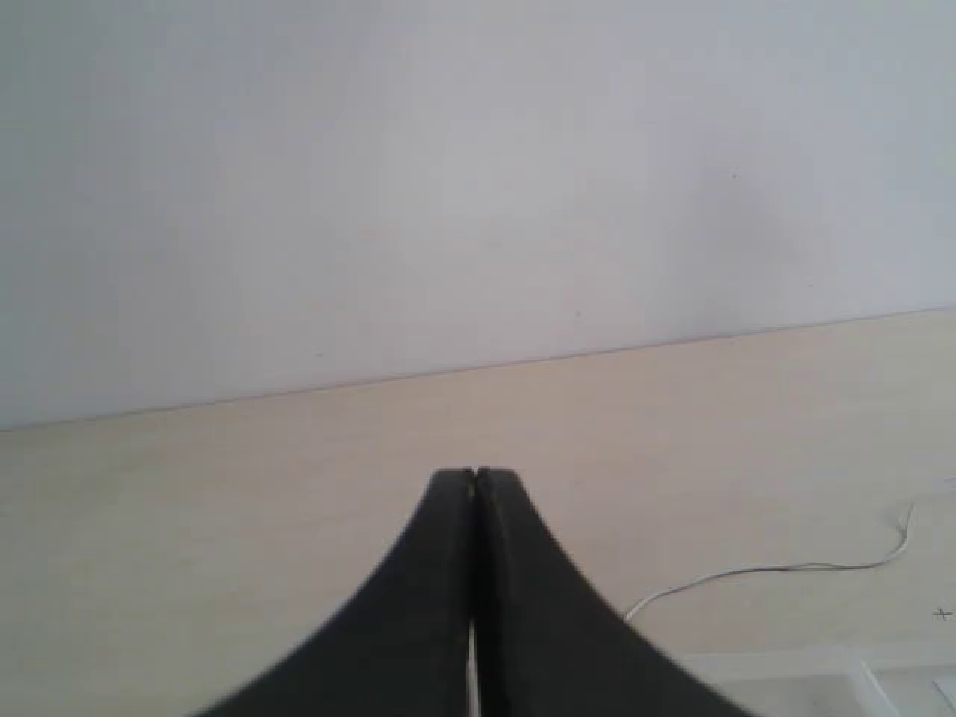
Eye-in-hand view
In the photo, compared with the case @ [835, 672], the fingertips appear higher.
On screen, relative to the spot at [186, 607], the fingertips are higher.
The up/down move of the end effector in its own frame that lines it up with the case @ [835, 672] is 21 centimetres down.
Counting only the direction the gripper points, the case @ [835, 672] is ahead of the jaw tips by 18 centimetres.
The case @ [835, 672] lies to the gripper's right.
